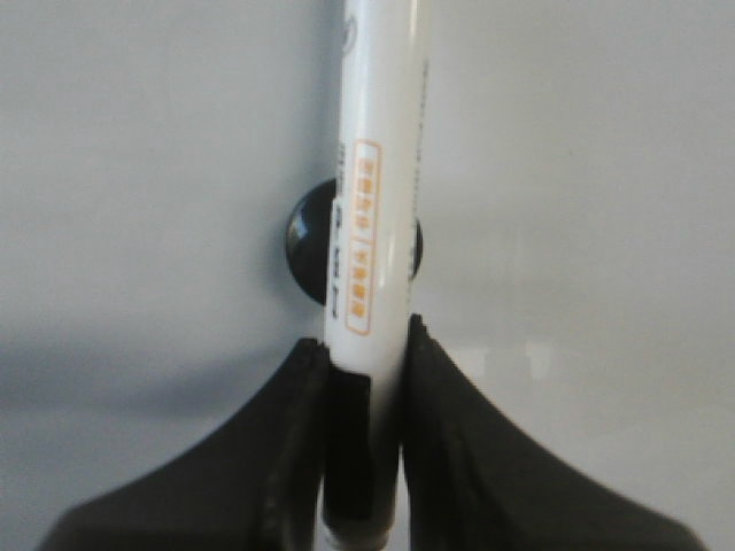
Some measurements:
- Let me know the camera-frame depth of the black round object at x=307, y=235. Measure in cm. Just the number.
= 13.5
